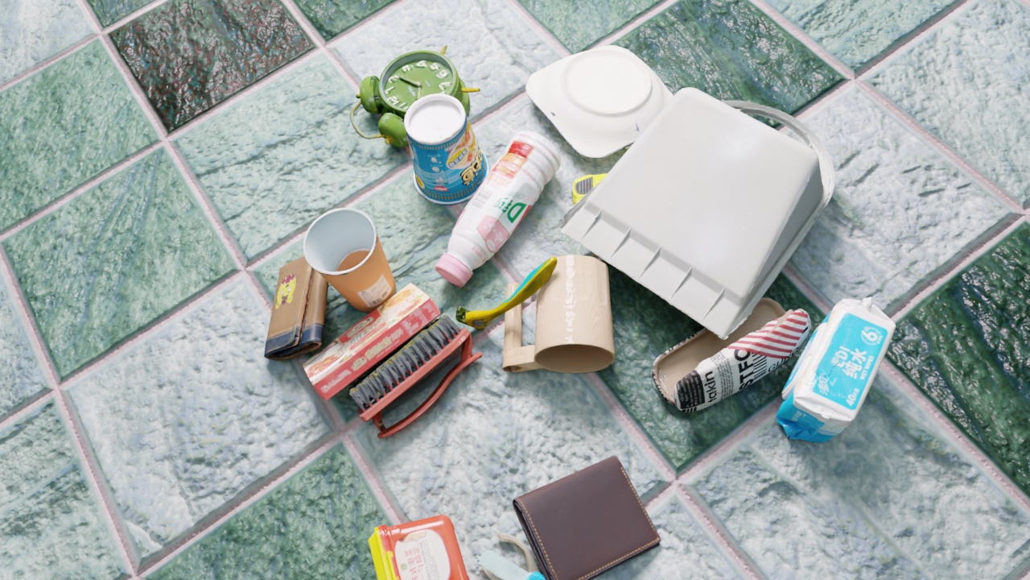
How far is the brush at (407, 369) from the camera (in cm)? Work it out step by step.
Opposite edges: (363, 420), (469, 331)
Real span parallel to the image plane ≈ 14.8 cm
Span in the image = √((469 − 363)² + (420 − 331)²) = 138 px
Focal length ≈ 740 px
Depth = focal length × real span / span in the image = 740 × 14.8 / 138 = 79.4 cm
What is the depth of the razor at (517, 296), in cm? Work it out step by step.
Opposite edges: (456, 319), (556, 265)
Real span parallel to the image plane ≈ 12.1 cm
Span in the image = √((556 − 456)² + (319 − 265)²) = 114 px
Depth = focal length × real span / span in the image = 740 × 12.1 / 114 = 78.5 cm
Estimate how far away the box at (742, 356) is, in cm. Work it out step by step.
Opposite edges: (659, 393), (808, 313)
Real span parallel to the image plane ≈ 17.4 cm
Span in the image = √((808 − 659)² + (393 − 313)²) = 169 px
Depth = focal length × real span / span in the image = 740 × 17.4 / 169 = 76.2 cm
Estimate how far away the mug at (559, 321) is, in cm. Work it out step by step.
Opposite edges: (562, 255), (561, 372)
Real span parallel to the image plane ≈ 12.5 cm
Span in the image = √((562 − 561)² + (372 − 255)²) = 117 px
Depth = focal length × real span / span in the image = 740 × 12.5 / 117 = 79.1 cm
